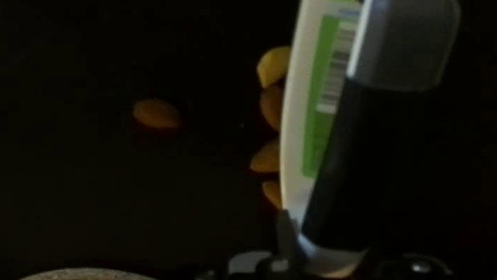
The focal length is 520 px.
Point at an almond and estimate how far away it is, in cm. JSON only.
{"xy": [154, 111], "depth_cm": 19.2}
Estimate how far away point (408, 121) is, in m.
0.115
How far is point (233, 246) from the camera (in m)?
0.210
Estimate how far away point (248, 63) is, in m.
0.180
